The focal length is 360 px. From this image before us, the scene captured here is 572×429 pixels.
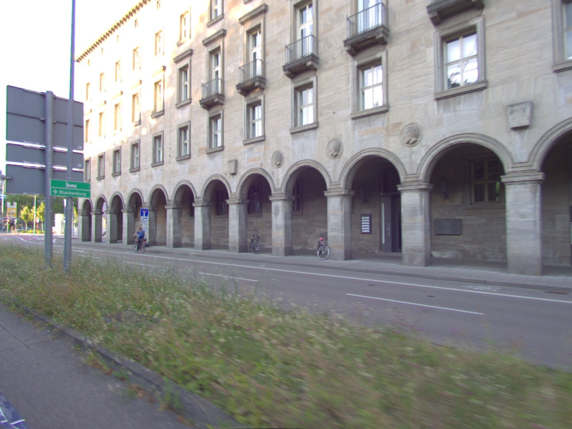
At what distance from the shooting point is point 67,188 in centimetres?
886

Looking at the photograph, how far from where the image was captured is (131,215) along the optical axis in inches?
1224

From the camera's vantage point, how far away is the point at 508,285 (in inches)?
417

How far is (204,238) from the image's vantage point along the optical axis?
934 inches

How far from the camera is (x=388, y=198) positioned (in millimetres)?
18608

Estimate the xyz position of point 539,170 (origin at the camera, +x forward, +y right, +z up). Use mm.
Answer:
(11932, 8225, 1380)

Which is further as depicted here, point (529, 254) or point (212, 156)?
point (212, 156)

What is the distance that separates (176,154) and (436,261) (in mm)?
18746

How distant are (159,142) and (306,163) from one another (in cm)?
1552

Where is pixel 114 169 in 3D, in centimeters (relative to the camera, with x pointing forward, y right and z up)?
(3287, -1616, 410)

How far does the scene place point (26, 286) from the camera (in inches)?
296

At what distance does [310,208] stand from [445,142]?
985 cm

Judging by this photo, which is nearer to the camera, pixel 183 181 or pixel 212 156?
pixel 212 156

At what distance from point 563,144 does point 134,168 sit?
28.3m

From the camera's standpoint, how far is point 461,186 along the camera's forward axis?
16.6 metres

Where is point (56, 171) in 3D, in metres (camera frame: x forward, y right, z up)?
(10.27, -6.78, 1.23)

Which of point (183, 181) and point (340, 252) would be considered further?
point (183, 181)

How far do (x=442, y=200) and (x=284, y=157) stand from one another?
26.2ft

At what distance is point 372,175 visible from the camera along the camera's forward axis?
1947cm

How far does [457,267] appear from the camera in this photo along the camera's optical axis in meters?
13.7

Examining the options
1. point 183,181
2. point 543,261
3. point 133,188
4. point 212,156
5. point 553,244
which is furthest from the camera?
point 133,188

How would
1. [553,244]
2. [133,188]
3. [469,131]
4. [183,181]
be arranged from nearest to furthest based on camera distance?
[469,131]
[553,244]
[183,181]
[133,188]

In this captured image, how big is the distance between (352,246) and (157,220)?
899 inches
